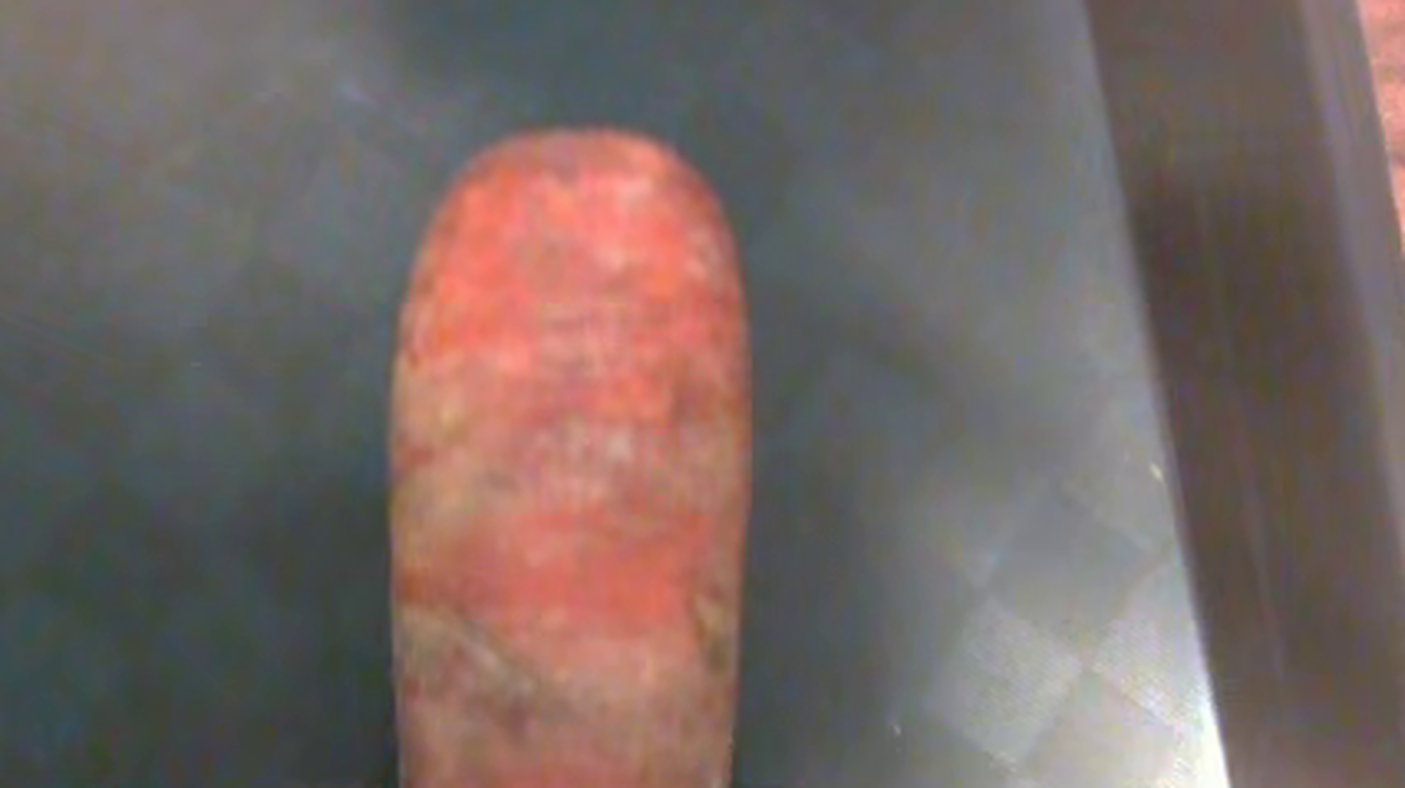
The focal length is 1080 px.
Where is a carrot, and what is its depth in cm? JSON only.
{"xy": [575, 407], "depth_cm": 7.5}
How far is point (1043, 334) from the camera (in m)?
0.102
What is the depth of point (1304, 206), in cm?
9.9
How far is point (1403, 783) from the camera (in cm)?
9.5
